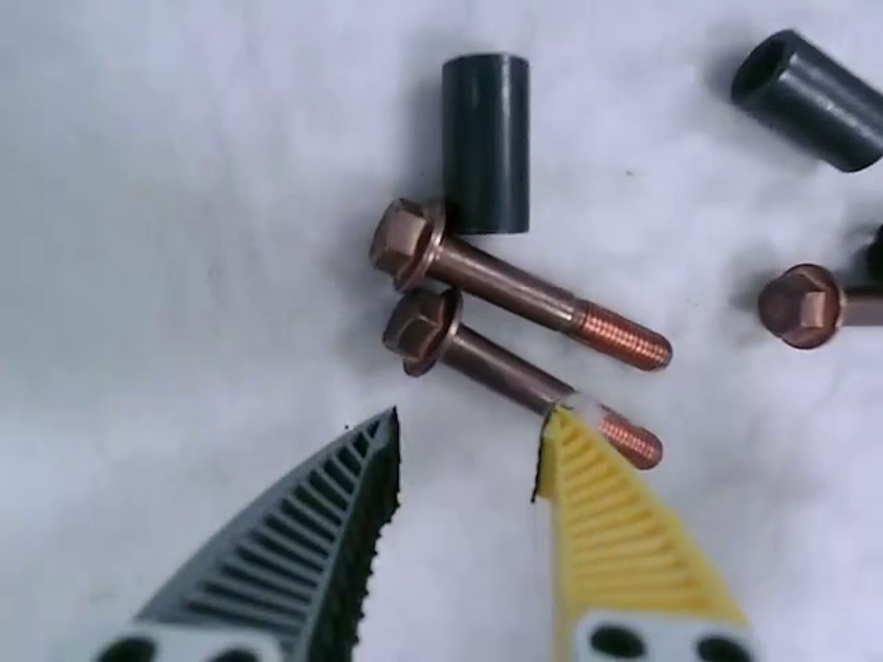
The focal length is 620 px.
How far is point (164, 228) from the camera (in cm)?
13.1
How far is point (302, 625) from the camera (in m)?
0.079
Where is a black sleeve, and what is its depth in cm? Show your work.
Pixel: (484, 139)
Edge pixels: (485, 54), (485, 233)
Size in pixels = 233 - 54 = 179 px
Physical size: about 3.6 cm
Depth = focal length * physical size / size in pixels = 620 * 3.6 / 179 = 12.5 cm
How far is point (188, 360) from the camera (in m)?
0.135
